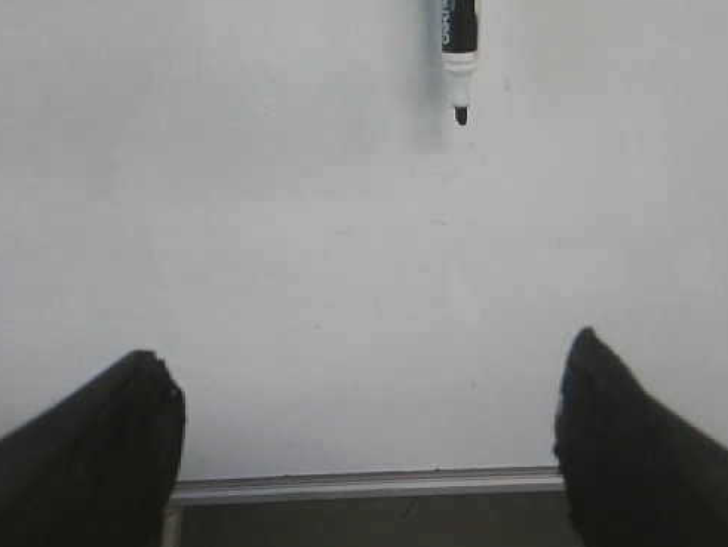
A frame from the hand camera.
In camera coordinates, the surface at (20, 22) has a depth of 29.5 cm.
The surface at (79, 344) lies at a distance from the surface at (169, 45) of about 16.4 cm.
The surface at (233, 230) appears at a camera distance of 34.2 cm.
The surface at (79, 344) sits 37.4 cm from the camera.
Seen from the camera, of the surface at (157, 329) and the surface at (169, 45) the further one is the surface at (157, 329).
